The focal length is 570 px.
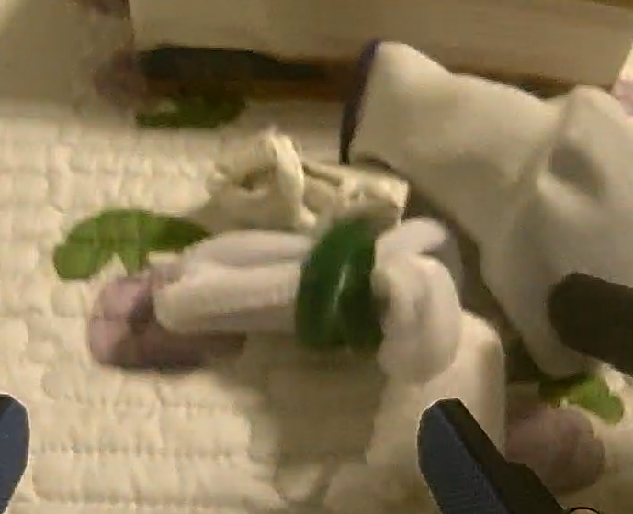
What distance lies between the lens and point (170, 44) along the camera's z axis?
0.195 m

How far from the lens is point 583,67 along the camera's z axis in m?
0.208

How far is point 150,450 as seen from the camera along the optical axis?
131mm

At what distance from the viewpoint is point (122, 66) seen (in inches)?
8.52

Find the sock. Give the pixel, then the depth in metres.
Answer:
(526, 179), 0.146 metres

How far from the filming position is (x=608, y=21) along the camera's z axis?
0.622ft

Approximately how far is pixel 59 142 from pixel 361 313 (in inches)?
5.03

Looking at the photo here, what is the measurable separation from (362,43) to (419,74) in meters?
0.051

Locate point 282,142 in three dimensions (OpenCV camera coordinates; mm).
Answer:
(-9, -32, 155)

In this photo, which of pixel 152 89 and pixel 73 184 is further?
pixel 152 89

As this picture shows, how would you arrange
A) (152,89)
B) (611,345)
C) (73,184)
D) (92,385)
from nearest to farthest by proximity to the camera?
1. (611,345)
2. (92,385)
3. (73,184)
4. (152,89)

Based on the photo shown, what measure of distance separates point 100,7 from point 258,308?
7.48 inches

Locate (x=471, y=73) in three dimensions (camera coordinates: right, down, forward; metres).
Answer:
(0.063, -0.071, 0.210)

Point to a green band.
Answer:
(333, 289)

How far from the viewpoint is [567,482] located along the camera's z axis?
13.5 cm

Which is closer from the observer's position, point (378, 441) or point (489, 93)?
point (378, 441)

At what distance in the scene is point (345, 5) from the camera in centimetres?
18.3

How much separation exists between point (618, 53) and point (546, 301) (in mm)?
129

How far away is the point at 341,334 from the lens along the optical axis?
13.4 centimetres
